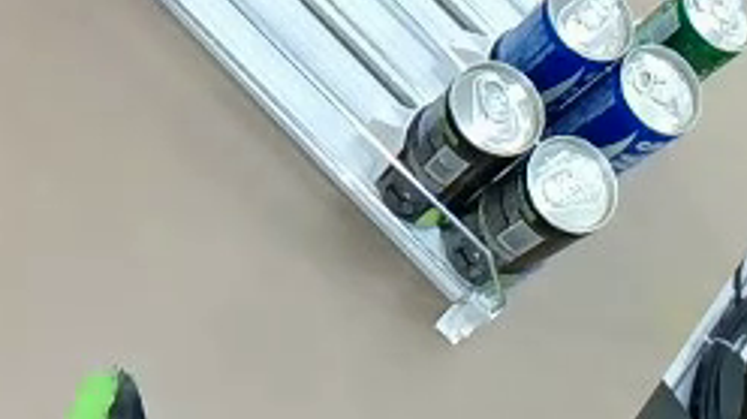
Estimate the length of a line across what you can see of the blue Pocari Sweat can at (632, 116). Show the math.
True size: about 4.6 cm
Edge pixels: (600, 80), (658, 145)
Apparent size = sqrt((658 - 600)^2 + (145 - 80)^2) = 87 px
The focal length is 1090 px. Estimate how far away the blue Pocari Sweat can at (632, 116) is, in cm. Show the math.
Distance from the camera = focal length * true size / apparent size = 1090 * 4.6 / 87 = 57.6 cm
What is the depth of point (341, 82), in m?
0.66
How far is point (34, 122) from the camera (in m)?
0.59
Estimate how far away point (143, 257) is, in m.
0.58
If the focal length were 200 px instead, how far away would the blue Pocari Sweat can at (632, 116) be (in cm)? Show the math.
Distance from the camera = focal length * true size / apparent size = 200 * 4.6 / 87 = 10.6 cm
